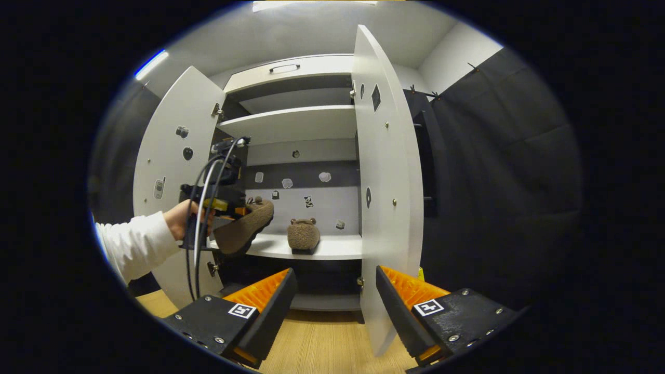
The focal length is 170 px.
Prompt: Work out whether pixel column 249, row 176 or pixel column 316, row 255 is the more distant one.
Response: pixel column 249, row 176

Prompt: closer to camera: pixel column 271, row 285 or pixel column 283, row 267?
Response: pixel column 271, row 285

Prompt: Between pixel column 324, row 201 and pixel column 216, row 282, what's closest to the camera?
Response: pixel column 216, row 282

